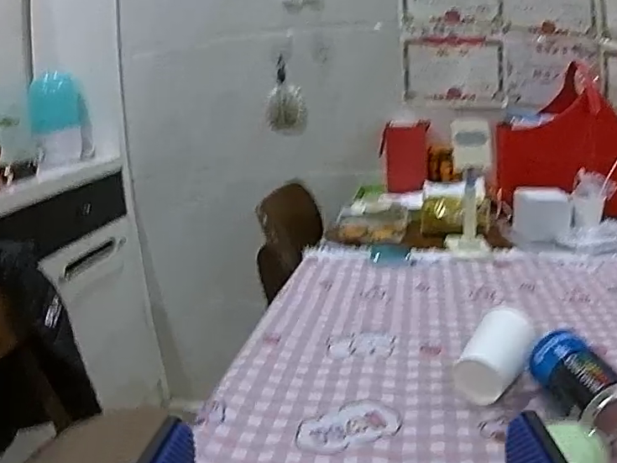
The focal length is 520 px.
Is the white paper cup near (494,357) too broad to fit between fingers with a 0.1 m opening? no
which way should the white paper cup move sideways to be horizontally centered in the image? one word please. left
